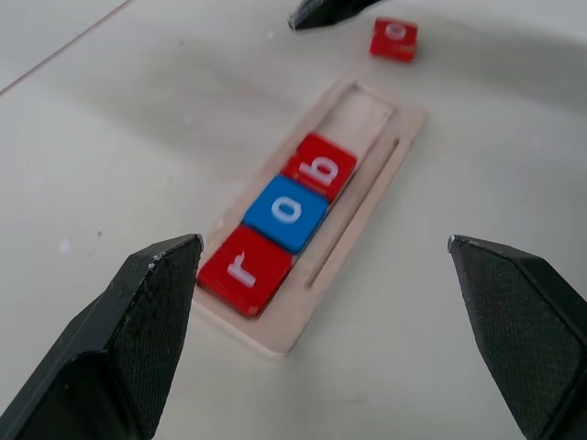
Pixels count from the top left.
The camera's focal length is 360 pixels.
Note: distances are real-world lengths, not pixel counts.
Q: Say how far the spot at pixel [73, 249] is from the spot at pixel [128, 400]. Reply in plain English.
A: Measured point to point, the spot at pixel [73, 249] and the spot at pixel [128, 400] are 12.2 cm apart.
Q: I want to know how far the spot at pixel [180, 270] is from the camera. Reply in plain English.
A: The camera depth at the spot at pixel [180, 270] is 8.5 cm.
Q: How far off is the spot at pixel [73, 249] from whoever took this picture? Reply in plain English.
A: The range from the camera to the spot at pixel [73, 249] is 16.1 cm.
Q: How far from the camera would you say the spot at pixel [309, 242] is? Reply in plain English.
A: The camera sees the spot at pixel [309, 242] at a depth of 17.0 cm.
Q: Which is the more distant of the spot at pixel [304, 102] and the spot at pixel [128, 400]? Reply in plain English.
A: Comparing the spot at pixel [304, 102] with the spot at pixel [128, 400], the object at greater depth is the spot at pixel [304, 102].
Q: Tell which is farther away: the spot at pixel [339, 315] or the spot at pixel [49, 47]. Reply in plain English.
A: Between the spot at pixel [339, 315] and the spot at pixel [49, 47], the object deeper in the scene is the spot at pixel [49, 47].
